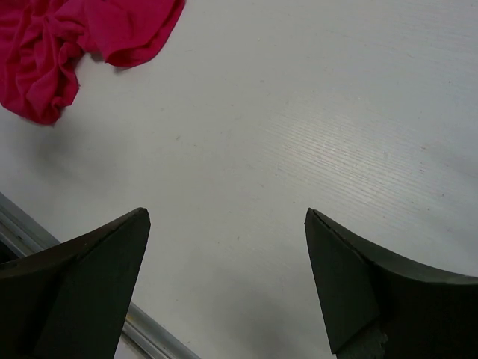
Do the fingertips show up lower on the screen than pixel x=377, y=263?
No
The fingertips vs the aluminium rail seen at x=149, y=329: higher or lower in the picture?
Higher
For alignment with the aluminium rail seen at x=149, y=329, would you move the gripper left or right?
Left
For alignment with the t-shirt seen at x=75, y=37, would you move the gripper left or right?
Left
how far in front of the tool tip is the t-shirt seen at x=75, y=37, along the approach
Around 33.7 cm
